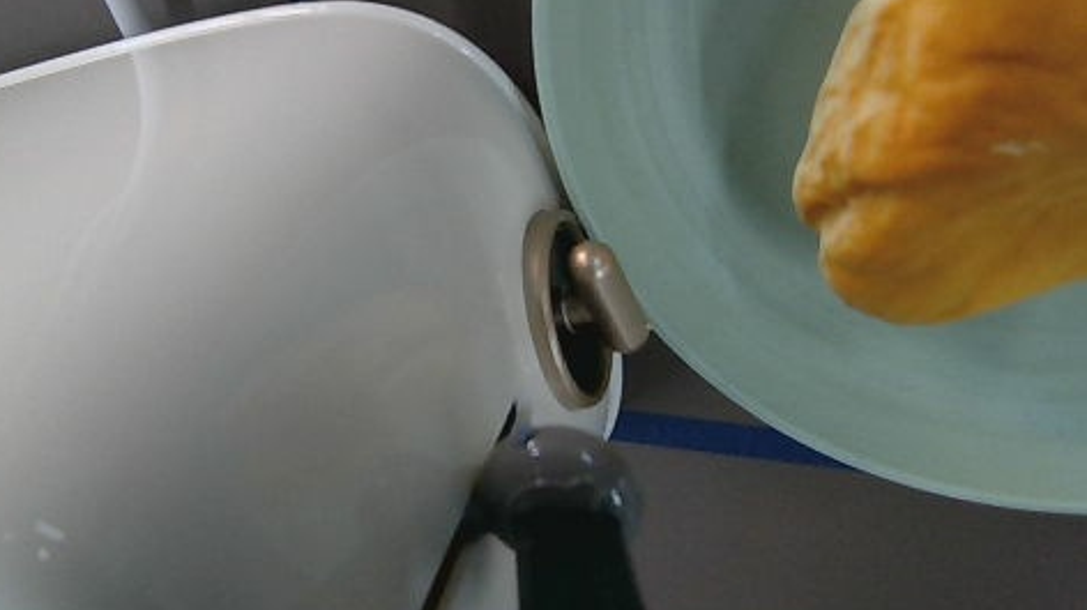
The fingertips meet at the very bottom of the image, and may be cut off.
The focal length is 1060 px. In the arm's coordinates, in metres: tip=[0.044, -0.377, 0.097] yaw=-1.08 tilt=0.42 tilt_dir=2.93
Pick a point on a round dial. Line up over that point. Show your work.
Round dial: pixel (579, 311)
Where the gripper would land: (646, 329)
Offset right in the image ≈ -0.010 m
Offset up in the image ≈ 0.015 m
Image right, in the arm's axes = (cos(yaw), sin(yaw)) = (cos(-1.08), sin(-1.08)) = (0.471, -0.882)
Image up, in the arm's axes = (-sin(yaw), cos(yaw)) = (0.882, 0.471)
Move = offset right * image right + offset up * image up = -0.010 * (0.471, -0.882) + 0.015 * (0.882, 0.471) = (0.009, 0.016) m
Goal = tip + move = (0.044, -0.377) + (0.009, 0.016) = (0.053, -0.361) m
Distance to move = sqrt(0.009^2 + 0.016^2) = 0.018 m
Lined up to begin with (within 0.02 m)? 0.018 < 0.02, so yes
